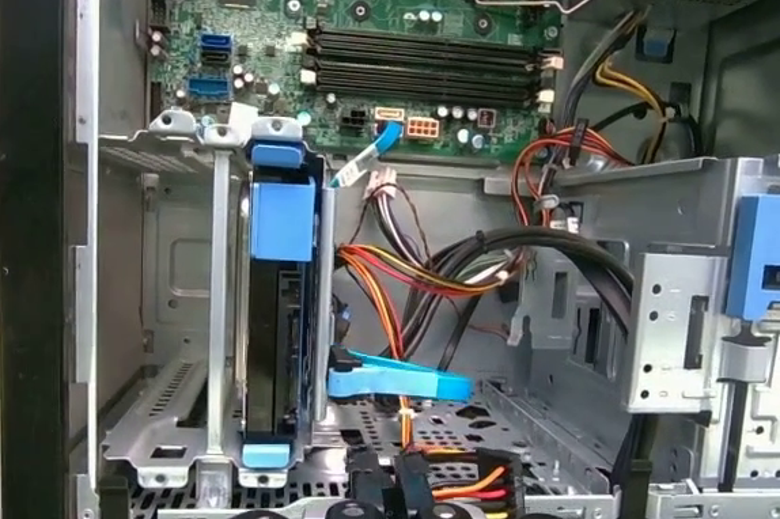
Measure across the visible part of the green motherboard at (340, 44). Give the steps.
Physical span ≈ 21.5 cm
Endpoints: (150, 32), (515, 55)
Span in pixels = √((515 - 150)² + (55 - 32)²) = 366 px
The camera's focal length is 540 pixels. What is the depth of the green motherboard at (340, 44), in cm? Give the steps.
Depth = focal length · physical span / span in pixels = 540 · 21.5 / 366 = 31.7 cm
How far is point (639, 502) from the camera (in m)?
0.201
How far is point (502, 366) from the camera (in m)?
0.367
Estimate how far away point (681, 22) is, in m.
0.339
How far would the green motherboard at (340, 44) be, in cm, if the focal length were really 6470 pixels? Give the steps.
Depth = focal length · physical span / span in pixels = 6470 · 21.5 / 366 = 380.1 cm
